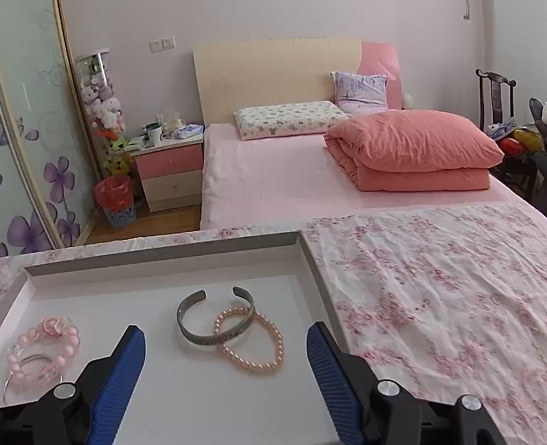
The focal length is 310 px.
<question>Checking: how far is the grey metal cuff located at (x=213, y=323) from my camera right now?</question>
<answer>243 millimeters</answer>
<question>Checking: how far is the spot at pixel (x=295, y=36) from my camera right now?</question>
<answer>1858 millimeters</answer>
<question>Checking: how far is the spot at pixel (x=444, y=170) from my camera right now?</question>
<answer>1041 millimeters</answer>
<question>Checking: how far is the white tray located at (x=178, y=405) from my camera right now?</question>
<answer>179 millimeters</answer>
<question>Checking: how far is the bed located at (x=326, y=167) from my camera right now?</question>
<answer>1300 millimeters</answer>
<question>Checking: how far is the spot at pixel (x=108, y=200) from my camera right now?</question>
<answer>1731 millimeters</answer>
